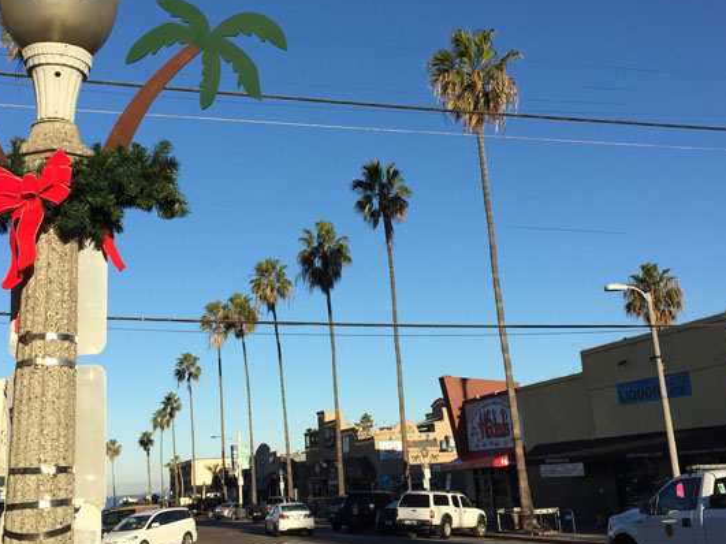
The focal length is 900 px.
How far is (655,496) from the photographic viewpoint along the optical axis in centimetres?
1566

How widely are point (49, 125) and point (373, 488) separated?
65803 millimetres

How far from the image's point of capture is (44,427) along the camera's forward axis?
425 centimetres

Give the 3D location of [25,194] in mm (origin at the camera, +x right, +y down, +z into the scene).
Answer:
(-1688, -387, 4466)

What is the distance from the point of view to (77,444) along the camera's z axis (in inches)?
178

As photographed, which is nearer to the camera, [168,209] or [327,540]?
[168,209]

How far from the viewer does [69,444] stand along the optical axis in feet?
14.1

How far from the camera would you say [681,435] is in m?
30.2

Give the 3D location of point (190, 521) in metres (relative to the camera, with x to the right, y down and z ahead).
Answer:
(-6.63, 9.56, 35.20)

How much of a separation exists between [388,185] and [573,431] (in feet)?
59.8

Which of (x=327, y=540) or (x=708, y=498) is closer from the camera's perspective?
(x=708, y=498)

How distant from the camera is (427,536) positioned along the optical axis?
36.3 m

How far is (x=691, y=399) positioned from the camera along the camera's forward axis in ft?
101

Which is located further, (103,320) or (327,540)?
(327,540)

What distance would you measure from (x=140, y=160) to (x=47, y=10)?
918 mm

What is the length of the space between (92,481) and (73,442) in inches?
10.3

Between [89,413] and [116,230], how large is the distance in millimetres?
968

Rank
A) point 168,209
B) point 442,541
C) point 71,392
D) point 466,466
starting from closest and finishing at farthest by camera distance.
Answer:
1. point 71,392
2. point 168,209
3. point 442,541
4. point 466,466

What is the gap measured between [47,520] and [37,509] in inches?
2.6

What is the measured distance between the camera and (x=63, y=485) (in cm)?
424

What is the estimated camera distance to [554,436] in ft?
127

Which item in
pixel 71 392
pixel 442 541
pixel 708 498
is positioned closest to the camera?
pixel 71 392

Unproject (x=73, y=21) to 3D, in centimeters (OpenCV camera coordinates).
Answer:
(-154, -133, 468)
